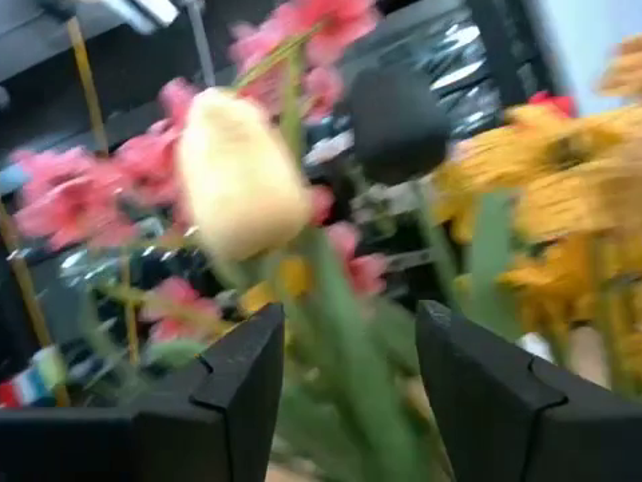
The distance from the camera to the spot at pixel x=104, y=58 comes out to 9.6 feet.
The vector from the spot at pixel x=301, y=27 to the spot at pixel x=54, y=64 has a length of 11.8 feet.
The extra depth of the spot at pixel x=54, y=64 over the spot at pixel x=301, y=27 is 9.2 feet.
Comparing the spot at pixel x=573, y=40 with the spot at pixel x=397, y=44, the nearer to the camera is the spot at pixel x=573, y=40.
The depth at the spot at pixel x=376, y=51 is 10.2 feet.
Between the spot at pixel x=573, y=40 and the spot at pixel x=397, y=44, the distance is 3.9 feet.
